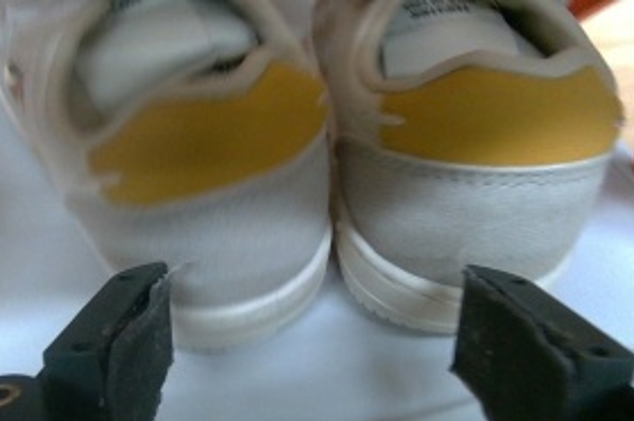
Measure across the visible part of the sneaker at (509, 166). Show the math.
True size ≈ 5.6 cm
Edges: (336, 166), (605, 166)
Size in the image = 605 - 336 = 269 px
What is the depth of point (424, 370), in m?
0.13
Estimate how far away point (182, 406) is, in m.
0.12
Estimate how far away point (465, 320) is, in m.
0.09
